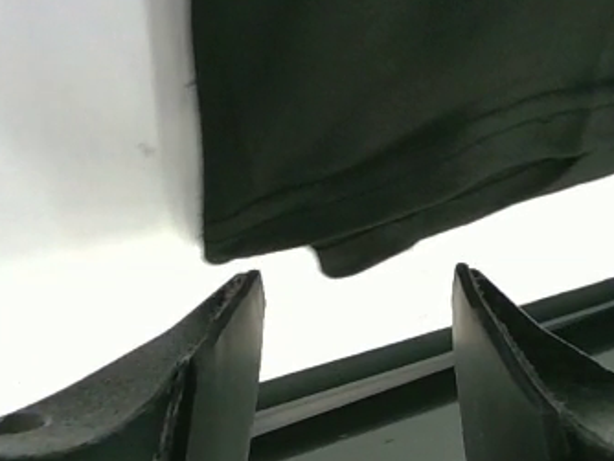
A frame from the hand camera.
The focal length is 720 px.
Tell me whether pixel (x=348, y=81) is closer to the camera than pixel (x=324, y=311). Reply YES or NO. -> YES.
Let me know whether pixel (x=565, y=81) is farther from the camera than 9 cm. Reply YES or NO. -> YES.
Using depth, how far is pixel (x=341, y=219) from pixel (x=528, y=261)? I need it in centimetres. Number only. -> 7.8
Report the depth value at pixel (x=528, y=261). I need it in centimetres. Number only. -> 21.9
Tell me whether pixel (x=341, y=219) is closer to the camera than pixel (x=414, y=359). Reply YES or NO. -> YES.
